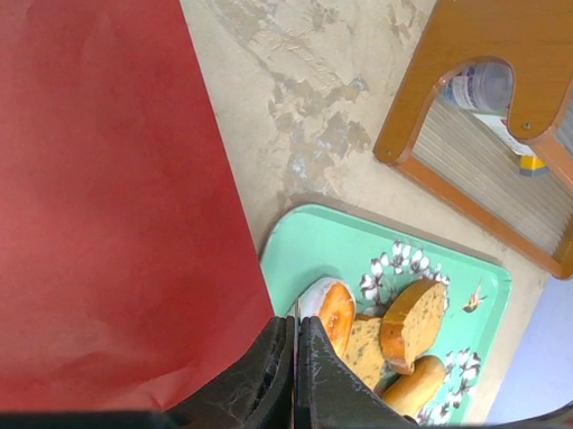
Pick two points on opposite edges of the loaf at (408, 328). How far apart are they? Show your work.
True span ≈ 11.5 cm
Edge pixels: (386, 360), (440, 283)
Span in pixels = √((440 − 386)² + (360 − 283)²) = 94 px
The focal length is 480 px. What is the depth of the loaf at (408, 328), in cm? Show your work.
Distance = focal length × true span / span in pixels = 480 × 11.5 / 94 = 58.7 cm
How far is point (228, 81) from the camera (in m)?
0.384
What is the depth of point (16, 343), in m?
0.279
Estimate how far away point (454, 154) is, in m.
0.575
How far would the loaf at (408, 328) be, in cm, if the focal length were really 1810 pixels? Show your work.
Distance = focal length × true span / span in pixels = 1810 × 11.5 / 94 = 221.4 cm
